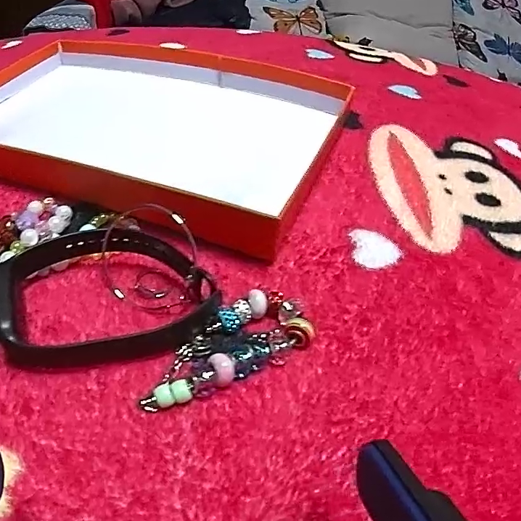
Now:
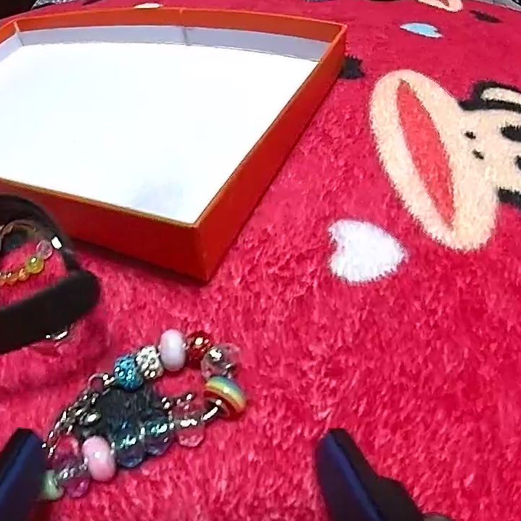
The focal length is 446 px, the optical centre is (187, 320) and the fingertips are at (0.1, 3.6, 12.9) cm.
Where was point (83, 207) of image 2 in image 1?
[187, 199]
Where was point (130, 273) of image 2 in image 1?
[210, 254]
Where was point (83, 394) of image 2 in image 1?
[193, 333]
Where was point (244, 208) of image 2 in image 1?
[294, 214]
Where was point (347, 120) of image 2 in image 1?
[354, 160]
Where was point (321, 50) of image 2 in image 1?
[338, 106]
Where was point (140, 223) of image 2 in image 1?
[234, 213]
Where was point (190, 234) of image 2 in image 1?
[274, 223]
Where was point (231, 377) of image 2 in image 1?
[303, 319]
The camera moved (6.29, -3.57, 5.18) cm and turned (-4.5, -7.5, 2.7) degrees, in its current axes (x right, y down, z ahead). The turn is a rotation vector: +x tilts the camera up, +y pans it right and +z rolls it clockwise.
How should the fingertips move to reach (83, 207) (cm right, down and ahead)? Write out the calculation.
In image 1: (187, 199)
Lens distortion: small
Without the rotation = (187, 199) rotated by (4.5, 7.5, -2.7) degrees = (240, 158)
Disparity in x = 240 - 83 = 157 px
Pixels from centre = 240 - 187 = 53 px
Depth = (focal length · move right - pixels from centre · move ahead) / disparity = (446 · 6.29 - 53 · 5.18) / 157 = (2805.34 - 274.54) / 157 = 2530.8 / 157 = 16.1 cm
Right of the camera ≈ -3.9 cm
Down from the camera ≈ -4.3 cm
Offset = (right, down, depth) - fingertips = (-3.9, -4.3, 16.1) - (0.1, 3.6, 12.9) = (-4.0, -7.9, 3.2) cm
Between the fingers? no
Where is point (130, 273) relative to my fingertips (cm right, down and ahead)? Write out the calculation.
In image 1: (210, 254)
Lens distortion: small
Without the rotation = (210, 254) rotated by (4.5, 7.5, -2.7) degrees = (266, 214)
Disparity in x = 266 - 130 = 136 px
Pixels from centre = 266 - 187 = 79 px
Depth = (focal length · move right - pixels from centre · move ahead) / disparity = (446 · 6.29 - 79 · 5.18) / 136 = (2805.34 - 409.22) / 136 = 2396.12 / 136 = 17.6 cm
Right of the camera = (x - centre x) · depth / focal length = (130 - 187) · 17.6 / 446 = -2.2 cm
Down from the camera = (y - centre y) · depth / focal length = (273 - 320) · 17.6 / 446 = -1.9 cm
Offset = (right, down, depth) - fingertips = (-2.2, -1.9, 17.6) - (0.1, 3.6, 12.9) = (-2.3, -5.5, 4.7) cm
Between the fingers? no
